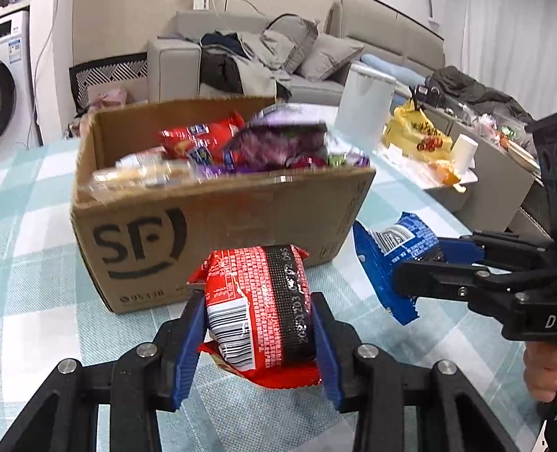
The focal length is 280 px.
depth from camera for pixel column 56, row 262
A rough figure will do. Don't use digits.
Eighteen centimetres.

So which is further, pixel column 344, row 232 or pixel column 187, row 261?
Pixel column 344, row 232.

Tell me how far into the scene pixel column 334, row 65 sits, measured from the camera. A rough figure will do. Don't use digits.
One hundred forty-seven centimetres.

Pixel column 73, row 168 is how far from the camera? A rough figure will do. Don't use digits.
Twenty-nine centimetres.

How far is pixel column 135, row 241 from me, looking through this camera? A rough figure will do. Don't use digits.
Thirteen centimetres.

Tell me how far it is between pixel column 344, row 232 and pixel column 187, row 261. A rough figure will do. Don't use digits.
Thirteen centimetres.

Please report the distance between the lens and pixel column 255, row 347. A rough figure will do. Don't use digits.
Ten centimetres.

